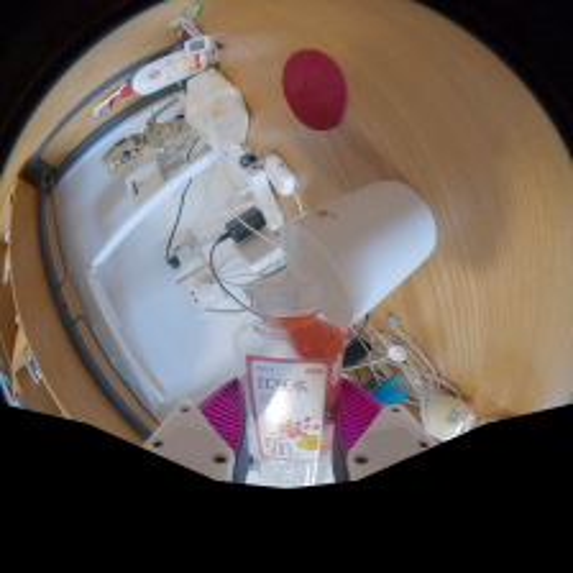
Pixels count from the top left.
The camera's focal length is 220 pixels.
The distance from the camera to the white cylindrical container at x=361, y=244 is 4 inches.
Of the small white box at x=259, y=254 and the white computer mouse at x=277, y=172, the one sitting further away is the small white box.
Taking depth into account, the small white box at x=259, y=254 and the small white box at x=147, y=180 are 12 inches apart.
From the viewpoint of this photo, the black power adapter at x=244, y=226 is 15 inches away.
